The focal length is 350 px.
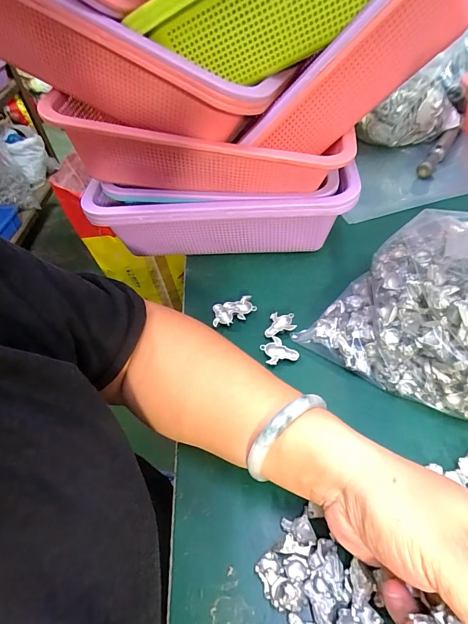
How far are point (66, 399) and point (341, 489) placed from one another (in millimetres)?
156

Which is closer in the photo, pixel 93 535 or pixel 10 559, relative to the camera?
pixel 10 559

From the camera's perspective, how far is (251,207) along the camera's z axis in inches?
14.15

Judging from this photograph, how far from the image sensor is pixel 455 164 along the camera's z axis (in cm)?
55.0

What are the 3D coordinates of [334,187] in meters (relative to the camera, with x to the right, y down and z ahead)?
(0.106, -0.131, 0.370)

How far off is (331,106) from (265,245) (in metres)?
0.161

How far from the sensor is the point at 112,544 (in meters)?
0.171

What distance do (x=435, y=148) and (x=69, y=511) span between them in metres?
0.633

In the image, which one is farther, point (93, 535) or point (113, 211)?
point (113, 211)

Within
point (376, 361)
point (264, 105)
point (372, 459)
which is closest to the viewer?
point (372, 459)

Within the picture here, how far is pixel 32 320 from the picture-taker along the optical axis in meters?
0.191

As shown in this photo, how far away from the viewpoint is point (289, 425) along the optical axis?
0.213 meters

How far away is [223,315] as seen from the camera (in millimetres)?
376

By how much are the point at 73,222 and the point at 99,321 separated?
0.690 m

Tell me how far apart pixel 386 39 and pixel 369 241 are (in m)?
0.219

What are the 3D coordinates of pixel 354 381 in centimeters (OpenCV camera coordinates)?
(11.0, 6.4, 32.0)

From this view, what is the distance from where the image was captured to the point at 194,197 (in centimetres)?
37.4

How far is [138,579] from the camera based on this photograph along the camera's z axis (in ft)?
0.580

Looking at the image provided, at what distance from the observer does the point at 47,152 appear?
1616 mm

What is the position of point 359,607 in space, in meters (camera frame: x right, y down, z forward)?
(0.075, 0.176, 0.209)

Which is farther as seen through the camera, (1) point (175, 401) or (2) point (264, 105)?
(2) point (264, 105)

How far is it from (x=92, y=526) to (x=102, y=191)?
334 millimetres

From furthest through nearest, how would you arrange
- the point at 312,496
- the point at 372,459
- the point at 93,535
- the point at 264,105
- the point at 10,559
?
the point at 264,105
the point at 312,496
the point at 372,459
the point at 93,535
the point at 10,559
